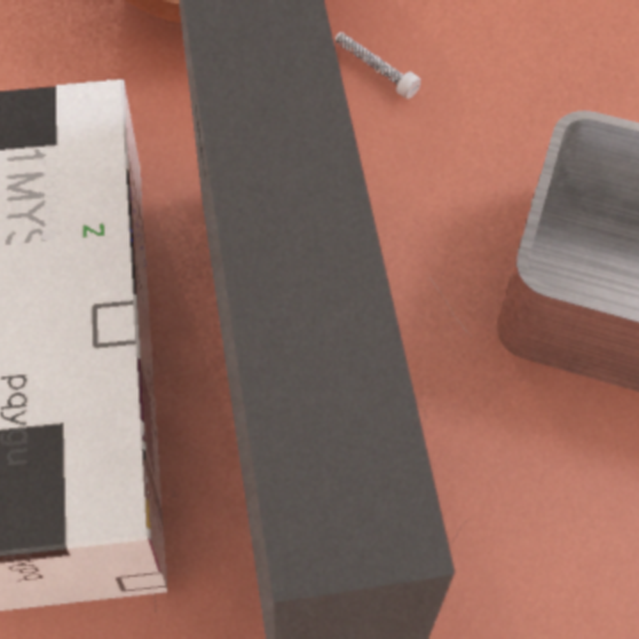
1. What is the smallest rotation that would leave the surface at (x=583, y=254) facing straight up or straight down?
0°
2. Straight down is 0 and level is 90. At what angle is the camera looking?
29°
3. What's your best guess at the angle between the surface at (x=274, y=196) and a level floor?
0°
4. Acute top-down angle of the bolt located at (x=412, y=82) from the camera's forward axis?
50°
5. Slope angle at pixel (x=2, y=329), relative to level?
0°
